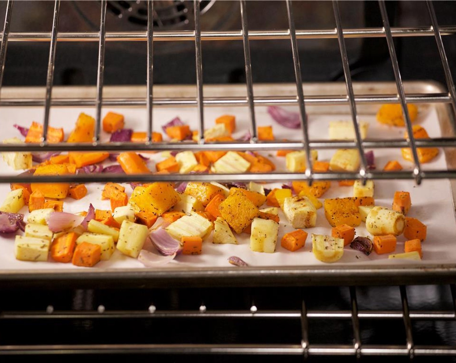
The physical width of the carrot chunk at pixel (132, 163) comes out to 20 millimeters.
Physically, the diced carrot at pixel (87, 158) is about 35 millimeters in length.
Based on the photo, the length of the sweet potato cube at pixel (154, 198) is estimated at 42 millimeters.
Seen from the camera, the diced carrot at pixel (87, 158) lies at a depth of 854 millimeters.
Taking its longest dimension, the parsnip piece at pixel (385, 222) measures about 33 millimeters.
